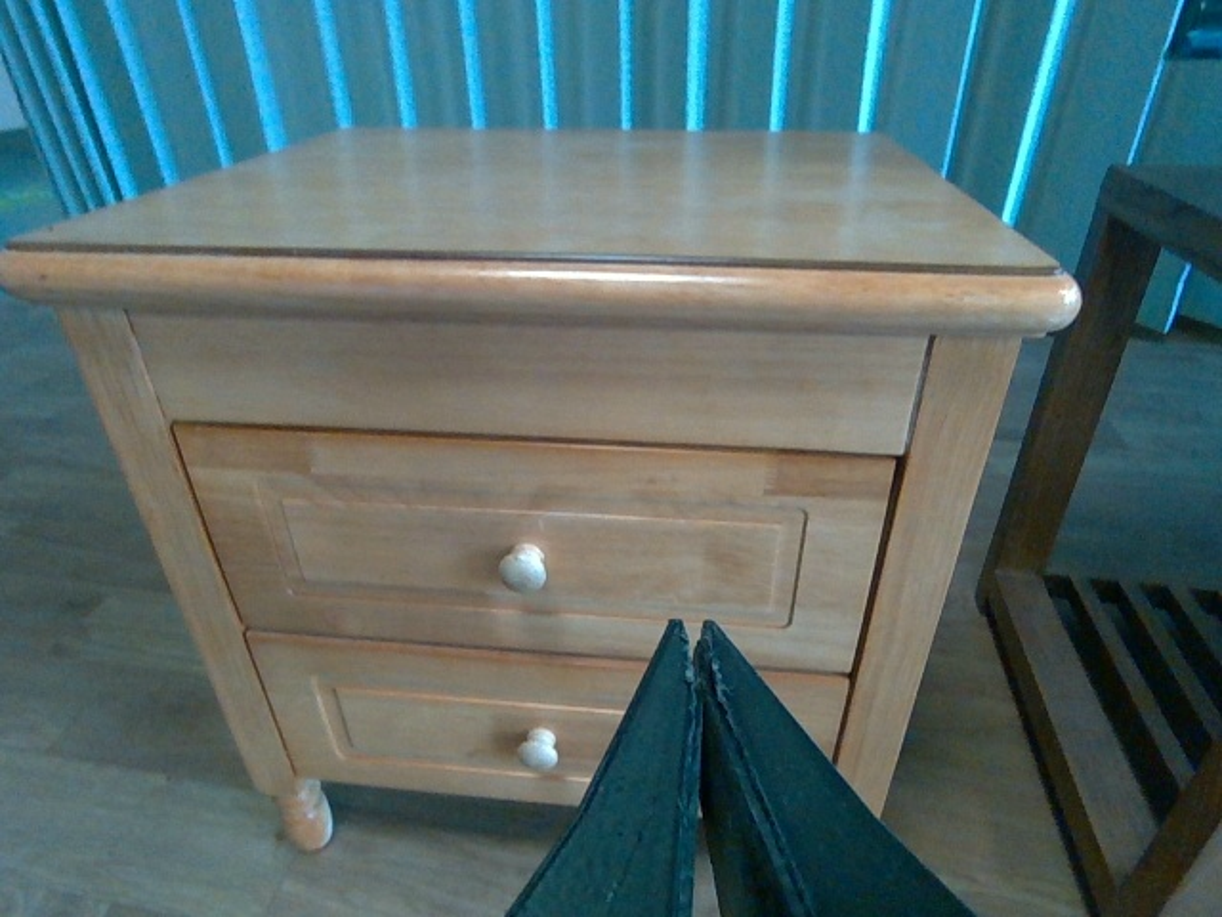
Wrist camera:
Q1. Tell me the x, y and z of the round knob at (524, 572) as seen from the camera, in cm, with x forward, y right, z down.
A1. (39.6, -4.6, 5.4)

